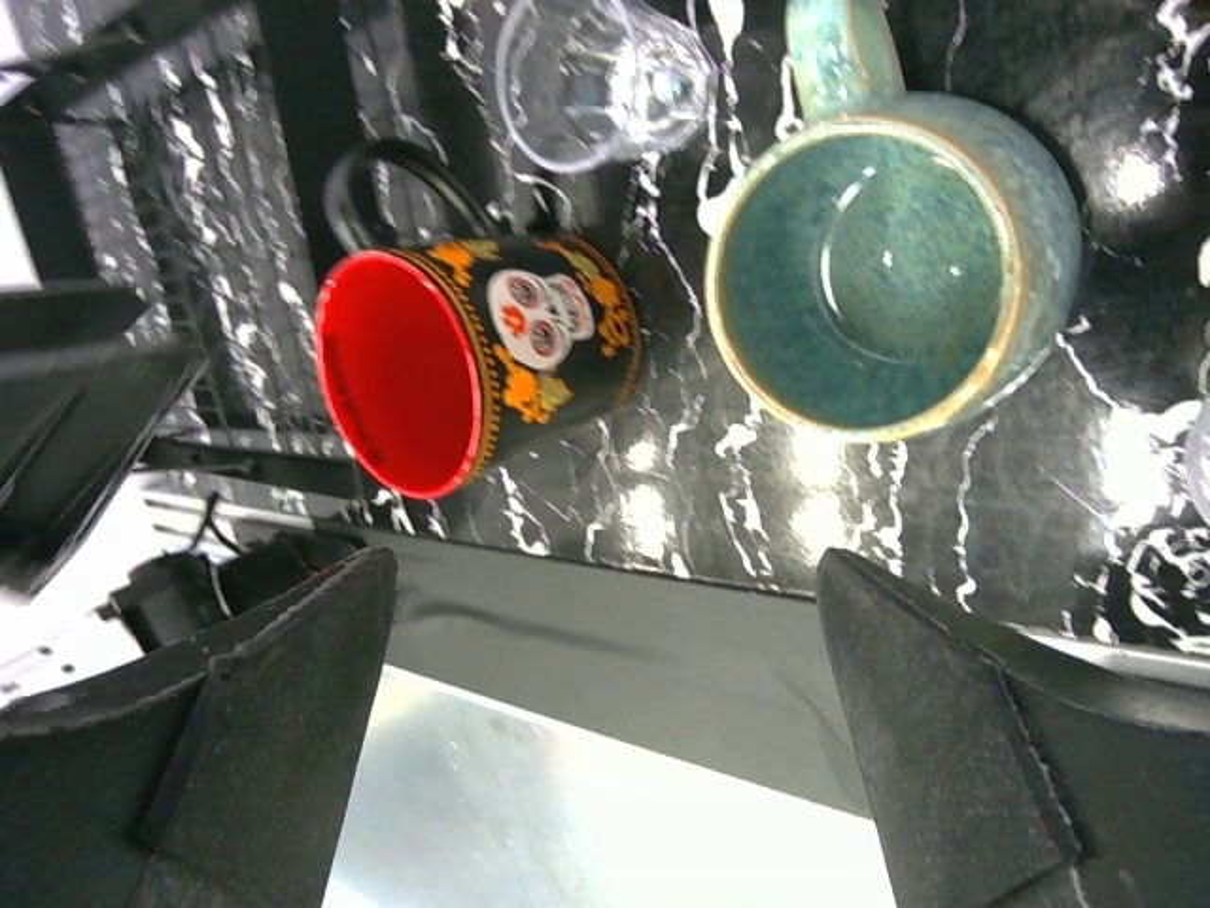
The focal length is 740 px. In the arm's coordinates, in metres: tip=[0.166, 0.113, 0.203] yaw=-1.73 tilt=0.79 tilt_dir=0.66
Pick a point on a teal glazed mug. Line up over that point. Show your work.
Teal glazed mug: at (893, 263)
Going straight down, the gripper lands at: (818, 418)
Gap right in the picture ≈ -0.004 m
Gap up in the picture ≈ 0.041 m
Picture right, in the arm's axes = (cos(yaw), sin(yaw)) = (cos(-1.73), sin(-1.73)) = (-0.159, -0.987)
Picture up, in the arm's axes = (-sin(yaw), cos(yaw)) = (0.987, -0.159)
Move = gap right × picture right + gap up × picture up = -0.004 × (-0.159, -0.987) + 0.041 × (0.987, -0.159) = (0.041, -0.003) m
Target = tip + move = (0.166, 0.113) + (0.041, -0.003) = (0.207, 0.110) m
Length of the move = √(0.041² + (-0.003)²) = 0.041 m
Lined up before the move (within 0.02 m)? 0.041 ≥ 0.02, so no
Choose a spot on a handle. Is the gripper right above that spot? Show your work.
Handle: at (838, 38)
Going straight down, the gripper lands at: (818, 418)
Gap right in the picture ≈ -0.006 m, after correcting for the viewing angle (in raw pixels, the point is right of the landing spot)
Gap up in the picture ≈ 0.108 m
Picture right, in the arm's axes = (cos(yaw), sin(yaw)) = (cos(-1.73), sin(-1.73)) = (-0.159, -0.987)
Picture up, in the arm's axes = (-sin(yaw), cos(yaw)) = (0.987, -0.159)
Move = gap right × picture right + gap up × picture up = -0.006 × (-0.159, -0.987) + 0.108 × (0.987, -0.159) = (0.108, -0.011) m
Target = tip + move = (0.166, 0.113) + (0.108, -0.011) = (0.274, 0.102) m
Length of the move = √(0.108² + (-0.011)²) = 0.109 m
Lined up (within 0.02 m)? 0.109 ≥ 0.02, so no
